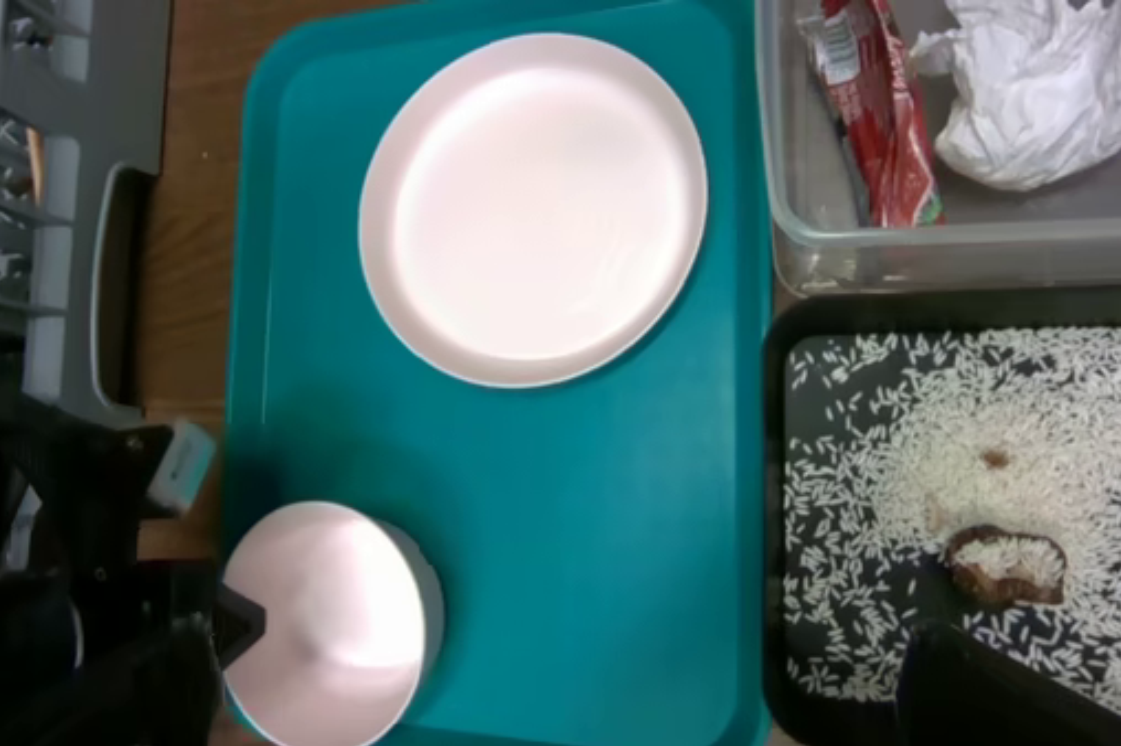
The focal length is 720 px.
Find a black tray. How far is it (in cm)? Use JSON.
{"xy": [777, 577], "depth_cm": 32.8}
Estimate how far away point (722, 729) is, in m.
0.331
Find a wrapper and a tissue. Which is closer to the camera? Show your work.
Wrapper: pixel (874, 122), depth: about 32.5 cm
Tissue: pixel (1038, 82), depth: about 27.5 cm
Compare the depths: 27.5 < 32.5
Answer: tissue
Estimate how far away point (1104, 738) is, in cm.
6.3
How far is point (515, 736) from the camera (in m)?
0.359
